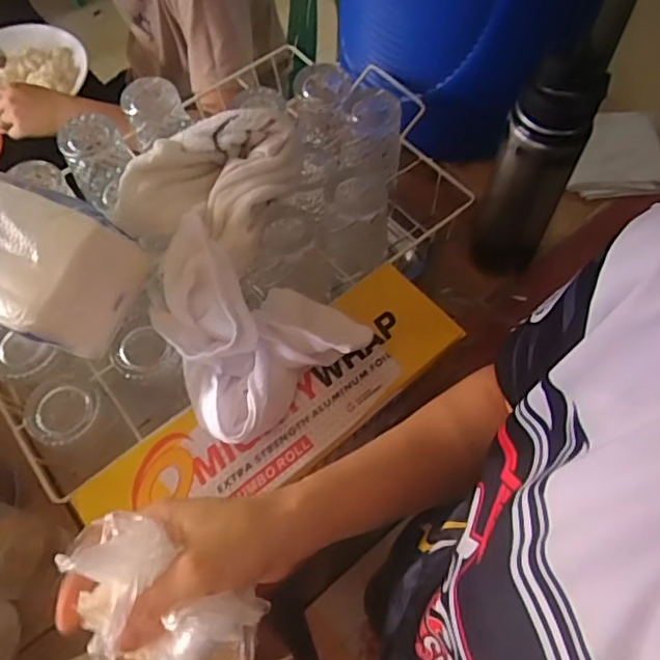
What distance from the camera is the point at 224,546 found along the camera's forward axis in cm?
33.4

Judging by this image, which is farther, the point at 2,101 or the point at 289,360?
the point at 2,101

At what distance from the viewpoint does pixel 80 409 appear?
497 millimetres

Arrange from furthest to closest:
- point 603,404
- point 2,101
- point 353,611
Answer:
point 353,611 > point 2,101 > point 603,404

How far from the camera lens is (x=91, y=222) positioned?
1.449ft

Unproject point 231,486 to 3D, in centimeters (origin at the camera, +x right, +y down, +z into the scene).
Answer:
(-8.0, 12.8, 48.8)

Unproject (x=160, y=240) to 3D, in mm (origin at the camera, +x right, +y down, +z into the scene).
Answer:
(-152, -80, 533)

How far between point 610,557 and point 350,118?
47.4 cm

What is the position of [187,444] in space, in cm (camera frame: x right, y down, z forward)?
(-12.1, 9.7, 50.6)

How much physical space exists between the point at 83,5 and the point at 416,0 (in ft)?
6.438

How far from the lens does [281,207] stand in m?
0.543

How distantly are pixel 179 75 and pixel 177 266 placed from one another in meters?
0.719

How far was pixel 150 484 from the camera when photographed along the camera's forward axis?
1.623ft

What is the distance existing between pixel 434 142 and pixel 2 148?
642 mm

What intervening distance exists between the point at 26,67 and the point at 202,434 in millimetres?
794

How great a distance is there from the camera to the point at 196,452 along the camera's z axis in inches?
19.78

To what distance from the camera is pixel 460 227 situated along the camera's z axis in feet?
2.251

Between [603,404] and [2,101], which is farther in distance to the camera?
[2,101]

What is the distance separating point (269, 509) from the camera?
1.165ft

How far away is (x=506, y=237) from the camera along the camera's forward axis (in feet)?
2.115

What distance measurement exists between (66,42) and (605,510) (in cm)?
107.7

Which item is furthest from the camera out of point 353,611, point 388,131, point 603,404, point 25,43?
point 353,611

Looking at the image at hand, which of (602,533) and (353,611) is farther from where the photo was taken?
(353,611)
